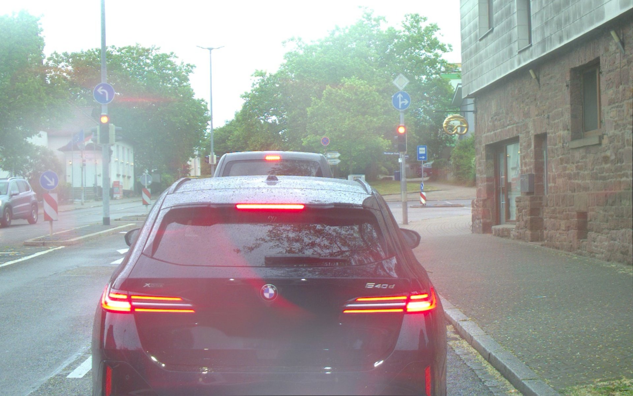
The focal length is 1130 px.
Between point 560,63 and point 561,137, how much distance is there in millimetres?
1337

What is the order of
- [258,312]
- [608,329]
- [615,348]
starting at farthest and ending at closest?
[608,329] > [615,348] > [258,312]

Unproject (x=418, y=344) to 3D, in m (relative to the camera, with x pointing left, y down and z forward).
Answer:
(-0.49, 0.71, 5.33)

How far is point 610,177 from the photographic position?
57.3 ft

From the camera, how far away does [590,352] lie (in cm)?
915

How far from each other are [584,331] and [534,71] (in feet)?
41.4

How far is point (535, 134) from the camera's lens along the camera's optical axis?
22225 mm

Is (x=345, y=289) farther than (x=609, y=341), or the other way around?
(x=609, y=341)

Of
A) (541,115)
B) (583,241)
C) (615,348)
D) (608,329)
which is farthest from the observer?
(541,115)

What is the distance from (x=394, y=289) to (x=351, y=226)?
36 centimetres

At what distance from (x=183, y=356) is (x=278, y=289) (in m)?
0.55

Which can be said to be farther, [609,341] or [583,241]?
[583,241]

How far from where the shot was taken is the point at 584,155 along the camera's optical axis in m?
18.8

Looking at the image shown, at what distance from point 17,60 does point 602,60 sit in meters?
46.4

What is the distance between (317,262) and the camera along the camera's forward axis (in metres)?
5.30

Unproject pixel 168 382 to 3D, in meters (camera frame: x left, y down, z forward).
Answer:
(0.68, 0.87, 5.27)

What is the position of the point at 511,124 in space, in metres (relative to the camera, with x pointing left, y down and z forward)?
(-4.21, -1.46, 24.12)

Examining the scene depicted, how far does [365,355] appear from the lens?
207 inches

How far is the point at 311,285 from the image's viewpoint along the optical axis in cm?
530

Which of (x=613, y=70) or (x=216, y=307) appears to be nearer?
(x=216, y=307)

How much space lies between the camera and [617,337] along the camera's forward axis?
9.75m

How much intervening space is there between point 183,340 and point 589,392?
10.9 ft

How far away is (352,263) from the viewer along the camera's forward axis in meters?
5.39
